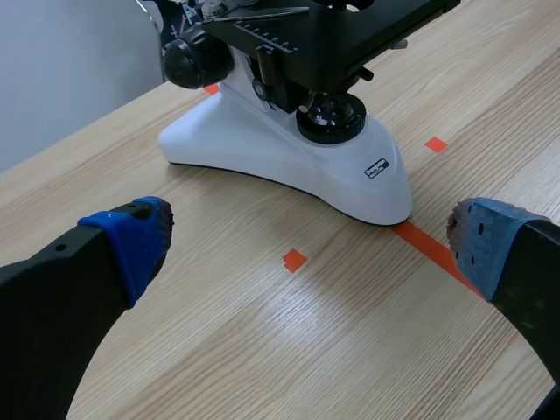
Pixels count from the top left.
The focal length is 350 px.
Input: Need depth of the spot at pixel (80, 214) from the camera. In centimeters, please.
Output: 40.4
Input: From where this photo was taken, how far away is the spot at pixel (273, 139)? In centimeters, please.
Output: 34.1
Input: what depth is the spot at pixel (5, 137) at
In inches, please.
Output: 43.0
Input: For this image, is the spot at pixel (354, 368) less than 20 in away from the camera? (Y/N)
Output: Y
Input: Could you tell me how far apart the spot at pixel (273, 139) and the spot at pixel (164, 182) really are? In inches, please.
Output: 6.2
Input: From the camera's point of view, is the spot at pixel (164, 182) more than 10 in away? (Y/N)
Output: Y
